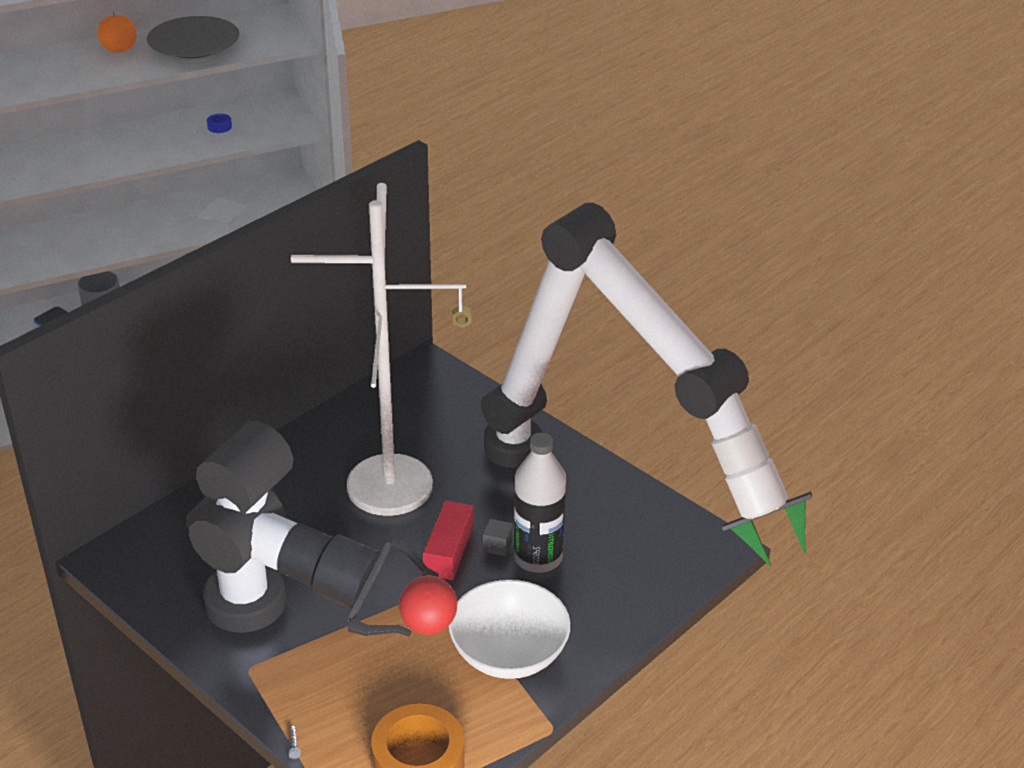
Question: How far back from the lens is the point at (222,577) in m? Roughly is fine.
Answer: 2.0

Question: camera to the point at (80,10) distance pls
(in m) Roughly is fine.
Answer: 3.2

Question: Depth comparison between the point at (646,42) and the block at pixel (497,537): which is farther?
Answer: point at (646,42)

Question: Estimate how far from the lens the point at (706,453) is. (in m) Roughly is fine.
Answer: 3.5

